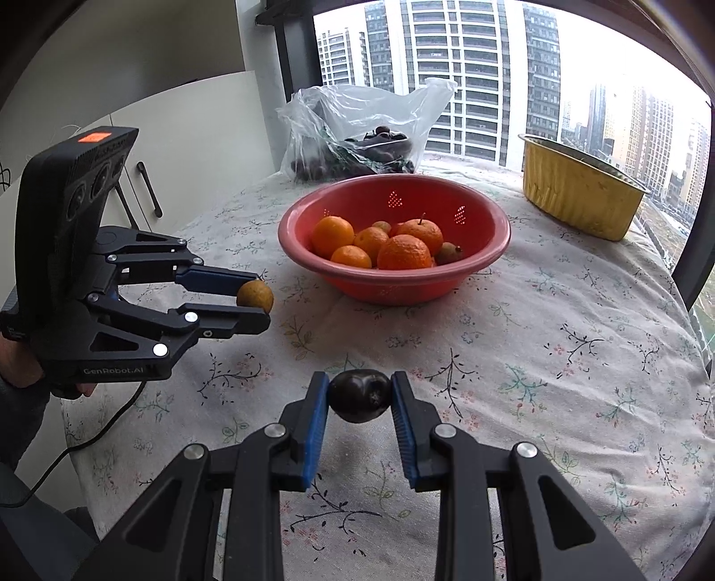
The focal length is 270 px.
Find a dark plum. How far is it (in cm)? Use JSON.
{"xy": [359, 396], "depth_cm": 10.6}
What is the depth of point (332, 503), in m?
0.12
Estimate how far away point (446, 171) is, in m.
0.45
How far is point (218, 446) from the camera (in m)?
0.14
